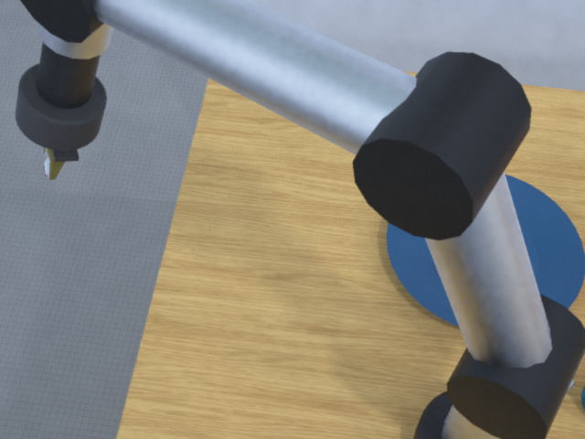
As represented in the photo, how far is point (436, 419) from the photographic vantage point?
2.538ft

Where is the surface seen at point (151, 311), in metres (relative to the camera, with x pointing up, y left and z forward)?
(-0.099, 0.152, 0.871)

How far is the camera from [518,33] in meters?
1.350

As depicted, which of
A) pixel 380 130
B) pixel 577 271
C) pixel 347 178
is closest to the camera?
pixel 380 130

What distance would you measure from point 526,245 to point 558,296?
77 millimetres

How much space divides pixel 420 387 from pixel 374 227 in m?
0.203

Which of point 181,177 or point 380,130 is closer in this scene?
point 380,130

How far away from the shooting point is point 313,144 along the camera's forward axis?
1.019 m

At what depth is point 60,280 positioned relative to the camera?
1.737 meters

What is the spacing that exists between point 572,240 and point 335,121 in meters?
0.507

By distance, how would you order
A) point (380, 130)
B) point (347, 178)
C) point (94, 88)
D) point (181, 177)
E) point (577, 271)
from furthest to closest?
point (181, 177) > point (347, 178) > point (577, 271) > point (94, 88) > point (380, 130)

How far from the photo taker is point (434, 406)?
781 millimetres

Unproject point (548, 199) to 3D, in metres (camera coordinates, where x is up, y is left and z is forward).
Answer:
(0.023, -0.302, 0.955)

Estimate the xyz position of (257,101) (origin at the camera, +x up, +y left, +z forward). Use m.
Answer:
(0.082, 0.024, 0.564)

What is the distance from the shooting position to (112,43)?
7.128ft

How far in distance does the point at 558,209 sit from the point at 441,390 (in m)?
0.271

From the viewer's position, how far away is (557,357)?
0.607 metres

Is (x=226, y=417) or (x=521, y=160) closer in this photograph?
(x=226, y=417)

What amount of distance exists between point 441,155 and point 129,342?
4.278 feet

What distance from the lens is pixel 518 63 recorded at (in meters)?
1.402

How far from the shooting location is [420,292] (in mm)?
877

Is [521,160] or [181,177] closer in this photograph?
[521,160]

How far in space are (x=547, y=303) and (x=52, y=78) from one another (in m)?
0.467
